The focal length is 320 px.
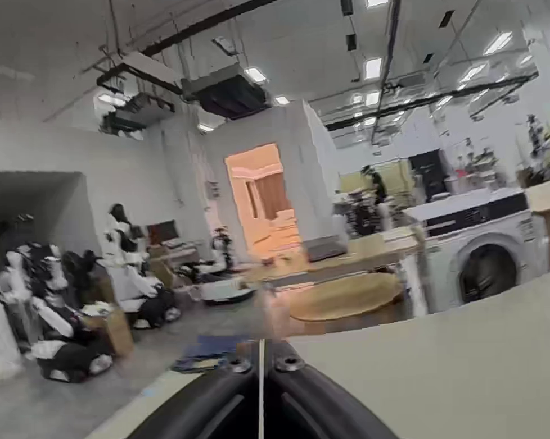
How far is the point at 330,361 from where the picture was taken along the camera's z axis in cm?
91.6

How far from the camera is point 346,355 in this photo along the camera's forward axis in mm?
922

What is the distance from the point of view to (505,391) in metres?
0.510

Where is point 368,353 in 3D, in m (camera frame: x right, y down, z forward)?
(0.285, 0.406, 0.893)

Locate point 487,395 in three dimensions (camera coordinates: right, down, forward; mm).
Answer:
(460, 383, 526)

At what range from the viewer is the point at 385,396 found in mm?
662

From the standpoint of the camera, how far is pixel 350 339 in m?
1.020

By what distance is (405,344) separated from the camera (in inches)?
34.38

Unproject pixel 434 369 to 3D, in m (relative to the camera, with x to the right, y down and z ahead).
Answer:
(0.408, 0.384, 0.699)

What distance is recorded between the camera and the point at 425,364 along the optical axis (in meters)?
0.739

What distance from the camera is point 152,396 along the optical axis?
0.862 m

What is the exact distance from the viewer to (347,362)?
2.873 ft
